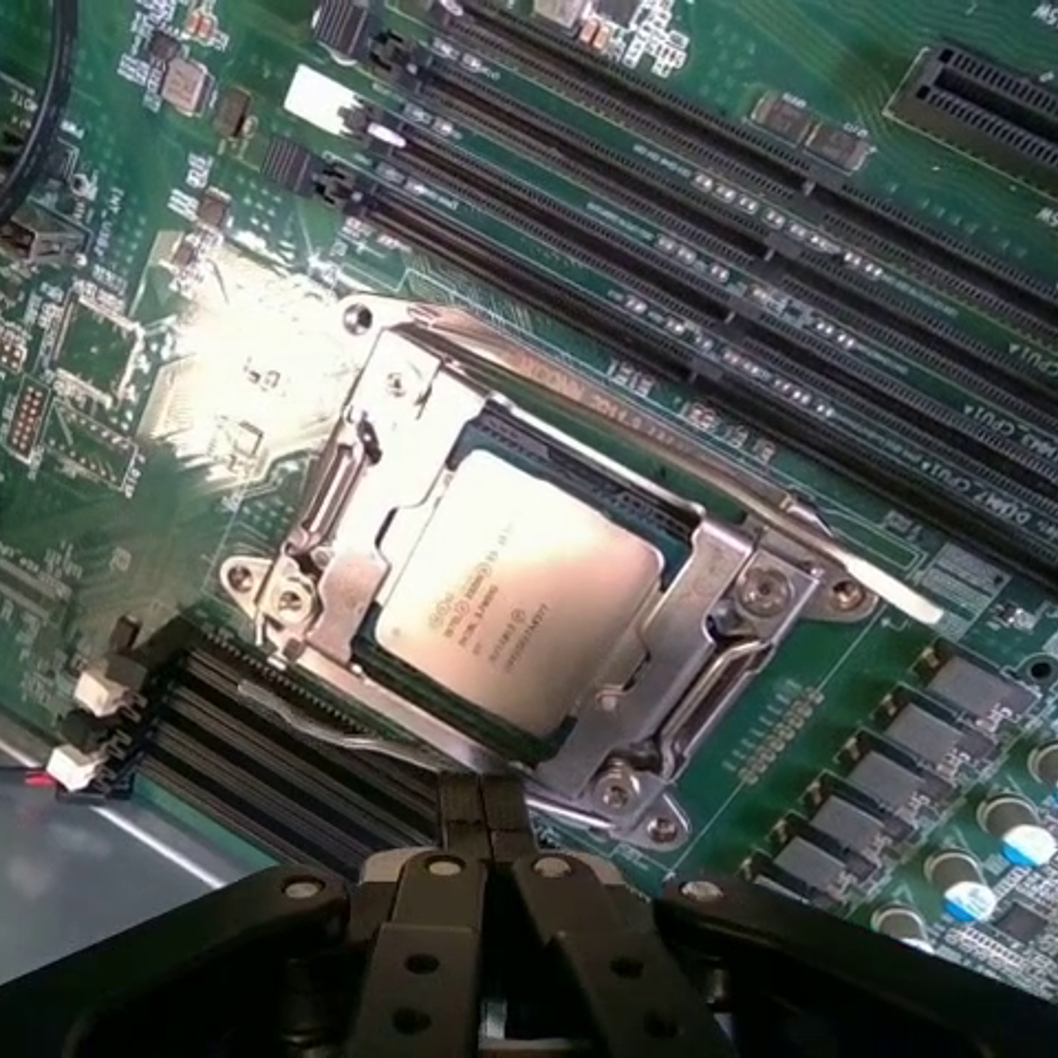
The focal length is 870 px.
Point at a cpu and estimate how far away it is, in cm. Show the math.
Location: (512, 591)
Edges: (417, 533), (609, 654)
Span in pixels = √((609 − 417)² + (654 − 533)²) = 227 px
Physical span ≈ 3.9 cm
Depth = focal length × physical span ÷ span in pixels = 870 × 3.9 ÷ 227 = 14.9 cm
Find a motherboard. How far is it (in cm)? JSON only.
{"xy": [131, 375], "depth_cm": 16.5}
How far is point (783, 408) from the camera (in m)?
0.133
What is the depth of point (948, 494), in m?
0.131
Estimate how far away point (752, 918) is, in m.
0.094
